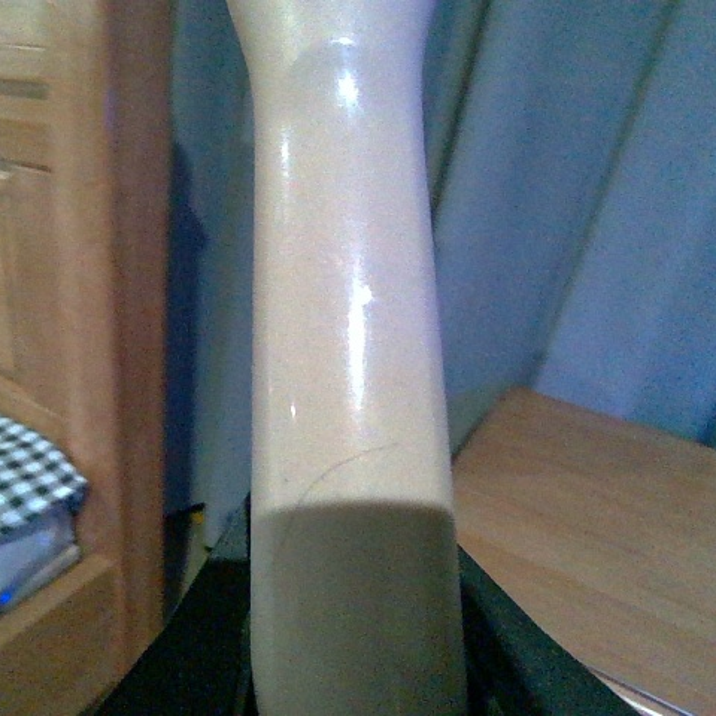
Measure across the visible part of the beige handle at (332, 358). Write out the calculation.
Real size ~ 2.4 cm
Endpoints: (253, 361), (440, 354)
Size in pixels = sqrt((440 - 253)**2 + (361 - 354)**2) = 187 px
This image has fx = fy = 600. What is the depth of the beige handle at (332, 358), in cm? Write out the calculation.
Distance = focal length * real size / size in pixels = 600 * 2.4 / 187 = 7.7 cm
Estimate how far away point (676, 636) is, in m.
0.445
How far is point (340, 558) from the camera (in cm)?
6.6
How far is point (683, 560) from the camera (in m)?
0.513
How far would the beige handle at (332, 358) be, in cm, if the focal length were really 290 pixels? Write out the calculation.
Distance = focal length * real size / size in pixels = 290 * 2.4 / 187 = 3.7 cm
